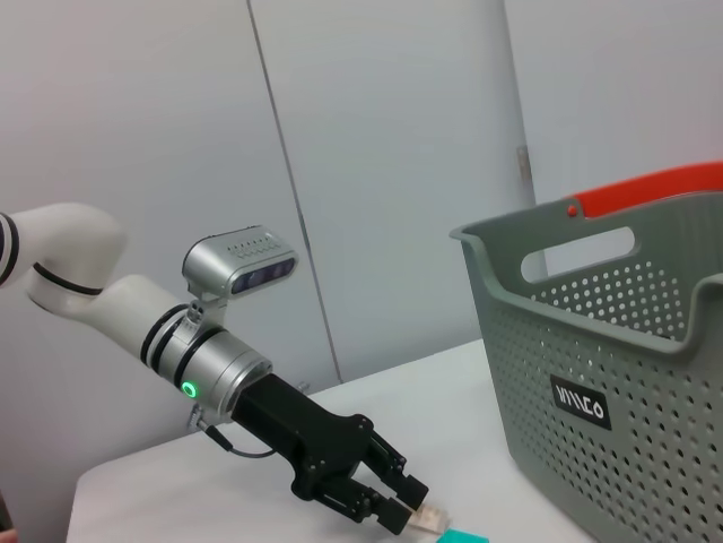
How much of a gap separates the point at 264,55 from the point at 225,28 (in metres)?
0.052

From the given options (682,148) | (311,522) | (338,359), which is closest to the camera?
(311,522)

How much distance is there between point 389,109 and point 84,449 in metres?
0.544

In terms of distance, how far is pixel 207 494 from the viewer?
0.642 m

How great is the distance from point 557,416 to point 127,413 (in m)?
0.554

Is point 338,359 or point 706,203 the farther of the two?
point 338,359

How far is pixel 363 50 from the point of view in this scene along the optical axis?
825 millimetres

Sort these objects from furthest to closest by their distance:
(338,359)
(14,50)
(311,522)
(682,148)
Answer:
1. (338,359)
2. (14,50)
3. (682,148)
4. (311,522)

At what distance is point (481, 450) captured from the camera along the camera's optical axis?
607mm

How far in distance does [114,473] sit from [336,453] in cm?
37.0

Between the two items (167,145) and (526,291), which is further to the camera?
(167,145)

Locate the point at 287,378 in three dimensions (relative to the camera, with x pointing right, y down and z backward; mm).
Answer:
(-103, 134, -875)

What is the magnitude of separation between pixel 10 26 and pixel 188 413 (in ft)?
1.540

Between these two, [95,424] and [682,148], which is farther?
[95,424]

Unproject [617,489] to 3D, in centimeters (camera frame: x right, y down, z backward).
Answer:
(14.3, 12.4, -39.7)

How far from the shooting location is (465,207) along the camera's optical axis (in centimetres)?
89.2

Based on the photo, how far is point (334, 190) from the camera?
84.8 centimetres

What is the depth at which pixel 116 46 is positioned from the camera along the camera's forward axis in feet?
2.487

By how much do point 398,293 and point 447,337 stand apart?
0.094m

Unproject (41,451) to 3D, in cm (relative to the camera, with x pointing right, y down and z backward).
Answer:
(-37.6, 20.5, -79.4)

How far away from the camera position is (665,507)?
358mm

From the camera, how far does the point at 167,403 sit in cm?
82.6

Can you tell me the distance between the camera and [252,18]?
790mm
